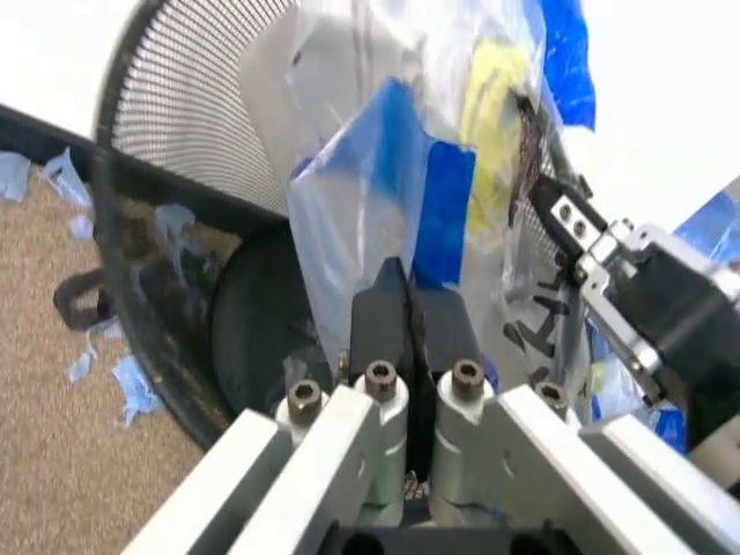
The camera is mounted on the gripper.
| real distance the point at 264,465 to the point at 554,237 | 0.186 metres. |
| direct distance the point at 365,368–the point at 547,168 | 0.176 metres. |
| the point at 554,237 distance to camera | 0.205 metres. |
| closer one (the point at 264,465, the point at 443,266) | The point at 264,465. |
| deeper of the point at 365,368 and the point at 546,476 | The point at 365,368. |
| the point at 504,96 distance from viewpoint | 0.207 metres. |
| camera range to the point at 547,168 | 0.219 metres. |
